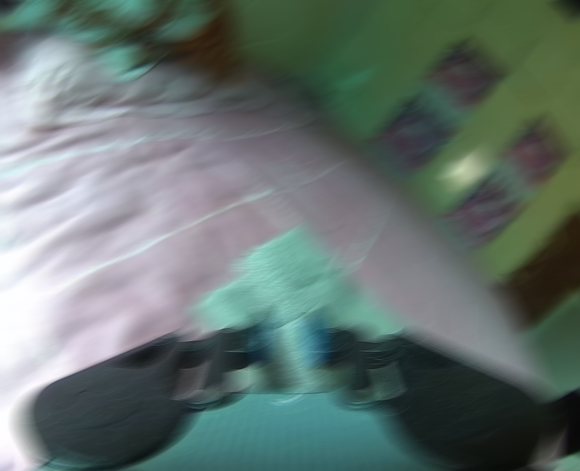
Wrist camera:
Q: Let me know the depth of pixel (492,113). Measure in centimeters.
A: ~127.8 cm
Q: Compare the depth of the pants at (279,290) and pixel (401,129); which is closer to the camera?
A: the pants at (279,290)
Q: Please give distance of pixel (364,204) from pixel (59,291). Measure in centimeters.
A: ~55.1 cm
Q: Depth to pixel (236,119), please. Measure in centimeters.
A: ~49.7 cm
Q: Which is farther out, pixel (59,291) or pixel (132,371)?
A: pixel (59,291)
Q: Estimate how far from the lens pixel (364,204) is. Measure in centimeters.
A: ~56.3 cm
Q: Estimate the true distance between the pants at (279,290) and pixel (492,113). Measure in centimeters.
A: ~202.1 cm
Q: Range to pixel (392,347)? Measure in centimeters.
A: ~9.1 cm
